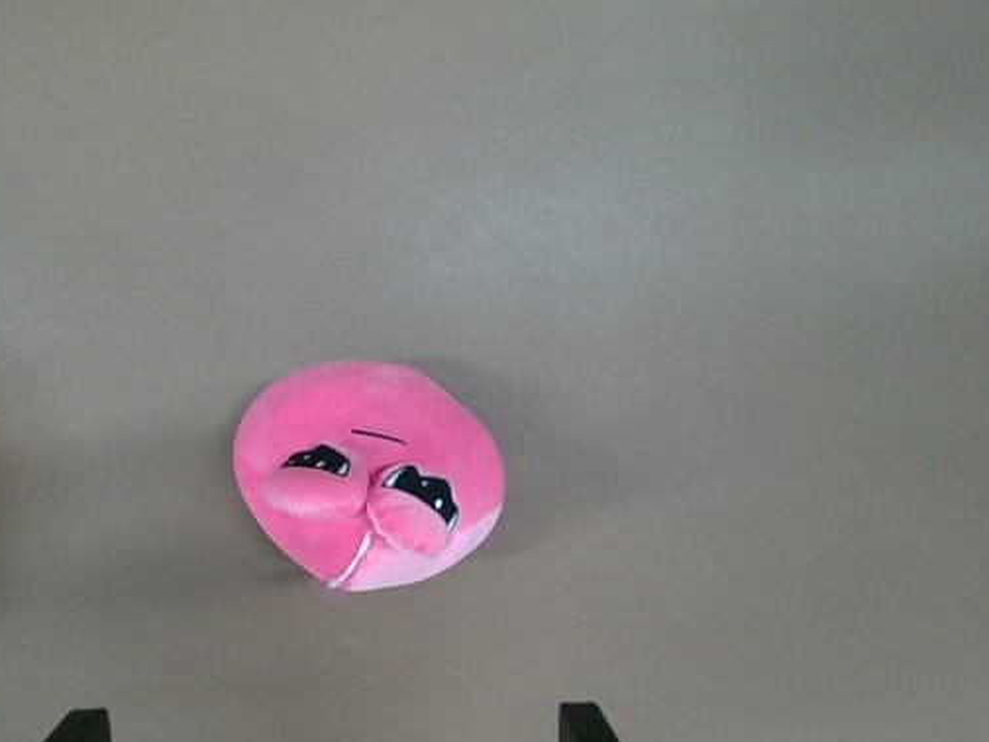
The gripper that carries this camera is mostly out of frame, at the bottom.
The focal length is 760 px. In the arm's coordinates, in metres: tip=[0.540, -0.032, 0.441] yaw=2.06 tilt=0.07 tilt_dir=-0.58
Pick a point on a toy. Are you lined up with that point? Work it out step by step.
Toy: pixel (371, 477)
Where the gripper would land: (393, 475)
Gap right in the image ≈ -0.014 m
Gap up in the image ≈ -0.005 m
Image right, in the arm's axes = (cos(yaw), sin(yaw)) = (cos(2.06), sin(2.06)) = (-0.470, 0.883)
Image up, in the arm's axes = (-sin(yaw), cos(yaw)) = (-0.883, -0.470)
Move = gap right × image right + gap up × image up = -0.014 × (-0.470, 0.883) + (-0.005) × (-0.883, -0.470) = (0.011, -0.010) m
Goal = tip + move = (0.540, -0.032) + (0.011, -0.010) = (0.551, -0.042) m
Length of the move = √(0.011² + (-0.010)²) = 0.015 m
Lined up (within 0.02 m)? 0.015 < 0.02, so yes
